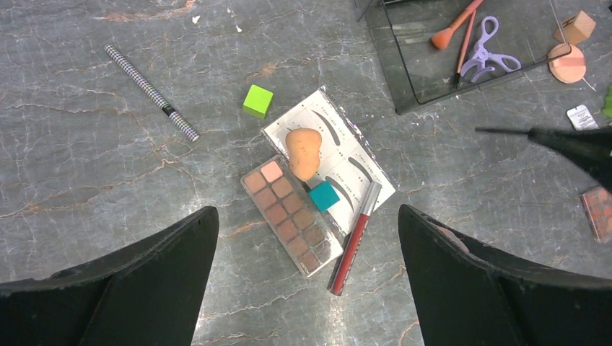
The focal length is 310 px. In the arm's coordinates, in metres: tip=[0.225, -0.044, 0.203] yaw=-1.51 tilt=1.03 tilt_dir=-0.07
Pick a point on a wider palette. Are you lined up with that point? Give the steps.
Wider palette: at (294, 218)
Where the gripper would land if lowered vertically: (272, 215)
Offset right in the picture ≈ 0.023 m
Offset up in the picture ≈ -0.002 m
Picture right, in the arm's axes = (cos(yaw), sin(yaw)) = (cos(-1.51), sin(-1.51)) = (0.061, -0.998)
Picture up, in the arm's axes = (-sin(yaw), cos(yaw)) = (0.998, 0.061)
Move = offset right × picture right + offset up × picture up = 0.023 × (0.061, -0.998) + (-0.002) × (0.998, 0.061) = (-0.001, -0.023) m
New position = tip + move = (0.225, -0.044) + (-0.001, -0.023) = (0.224, -0.067) m
Length of the move = √((-0.001)² + (-0.023)²) = 0.023 m
Lined up (within 0.02 m)? 0.023 ≥ 0.02, so no
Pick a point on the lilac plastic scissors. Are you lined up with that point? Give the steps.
Lilac plastic scissors: at (481, 55)
Where the gripper would land if lowered vertically: (272, 215)
Offset right in the picture ≈ 0.261 m
Offset up in the picture ≈ 0.199 m
Picture right, in the arm's axes = (cos(yaw), sin(yaw)) = (cos(-1.51), sin(-1.51)) = (0.061, -0.998)
Picture up, in the arm's axes = (-sin(yaw), cos(yaw)) = (0.998, 0.061)
Move = offset right × picture right + offset up × picture up = 0.261 × (0.061, -0.998) + 0.199 × (0.998, 0.061) = (0.215, -0.248) m
New position = tip + move = (0.225, -0.044) + (0.215, -0.248) = (0.440, -0.292) m
Length of the move = √(0.215² + (-0.248)²) = 0.328 m
Lined up (within 0.02 m)? 0.328 ≥ 0.02, so no
